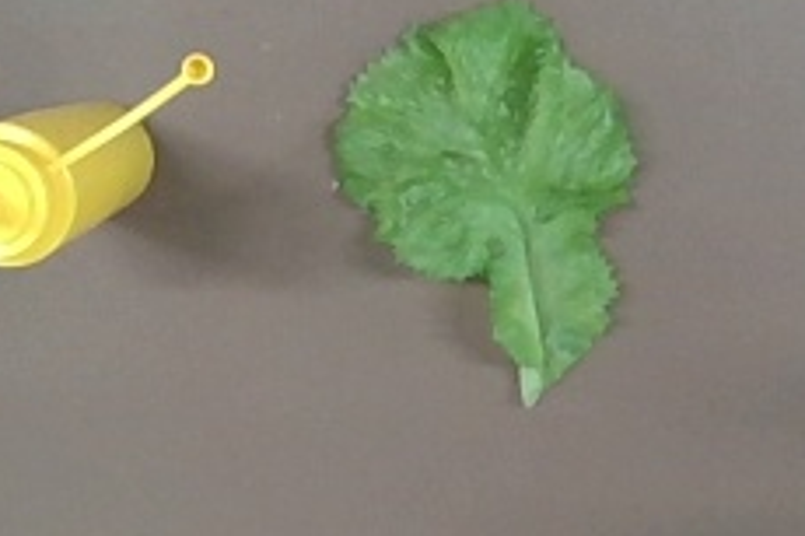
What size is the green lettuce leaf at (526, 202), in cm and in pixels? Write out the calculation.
Physical size ≈ 14.3 cm
Edge pixels: (391, 49), (614, 300)
Apparent size = sqrt((614 - 391)^2 + (300 - 49)^2) = 336 px
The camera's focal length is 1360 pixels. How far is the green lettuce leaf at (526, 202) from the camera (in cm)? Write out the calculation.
Distance = focal length * physical size / apparent size = 1360 * 14.3 / 336 = 57.9 cm
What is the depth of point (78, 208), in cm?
45.3
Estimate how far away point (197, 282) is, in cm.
59.0
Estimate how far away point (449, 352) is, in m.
0.60
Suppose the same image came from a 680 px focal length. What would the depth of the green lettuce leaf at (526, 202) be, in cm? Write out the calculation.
Distance = focal length * physical size / apparent size = 680 * 14.3 / 336 = 28.9 cm
